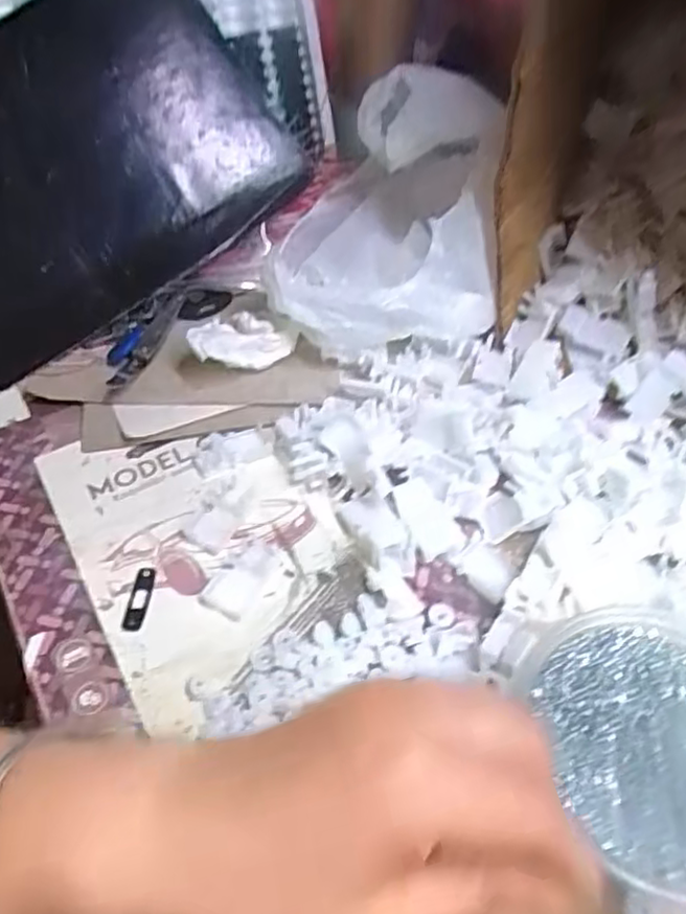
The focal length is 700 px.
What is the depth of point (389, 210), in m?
0.41
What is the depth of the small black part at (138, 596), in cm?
36.3
